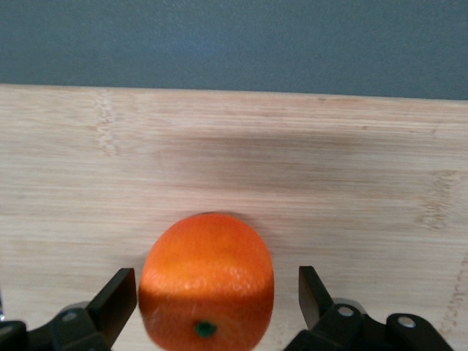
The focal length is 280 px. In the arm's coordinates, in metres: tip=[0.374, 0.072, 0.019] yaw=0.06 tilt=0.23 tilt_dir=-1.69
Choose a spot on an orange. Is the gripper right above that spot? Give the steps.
Orange: at (205, 292)
Going straight down, the gripper lands at: (218, 285)
Gap right in the image ~ 0.000 m
Gap up in the image ~ 0.027 m, ignoring height (the point only appears below the landing spot because of the viewpoint)
Image right, in the arm's axes = (cos(yaw), sin(yaw)) = (cos(0.06), sin(0.06)) = (0.998, 0.060)
Image up, in the arm's axes = (-sin(yaw), cos(yaw)) = (-0.060, 0.998)
Move = gap right * image right + gap up * image up = 0.000 * (0.998, 0.060) + 0.027 * (-0.060, 0.998) = (-0.002, 0.027) m
New position = tip + move = (0.374, 0.072) + (-0.002, 0.027) = (0.372, 0.099) m
Length of the move = sqrt((-0.002)**2 + 0.027**2) = 0.027 m
Lined up (within 0.02 m)? 0.027 >= 0.02, so no
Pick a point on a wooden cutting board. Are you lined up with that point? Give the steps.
Wooden cutting board: at (349, 184)
Going straight down, the gripper lands at: (218, 285)
Gap right in the image ~ 0.073 m
Gap up in the image ~ 0.058 m
Image right, in the arm's axes = (cos(yaw), sin(yaw)) = (cos(0.06), sin(0.06)) = (0.998, 0.060)
Image up, in the arm's axes = (-sin(yaw), cos(yaw)) = (-0.060, 0.998)
Move = gap right * image right + gap up * image up = 0.073 * (0.998, 0.060) + 0.058 * (-0.060, 0.998) = (0.069, 0.062) m
New position = tip + move = (0.374, 0.072) + (0.069, 0.062) = (0.443, 0.134) m
Length of the move = sqrt(0.069**2 + 0.062**2) = 0.093 m
Lined up (within 0.02 m)? 0.093 >= 0.02, so no
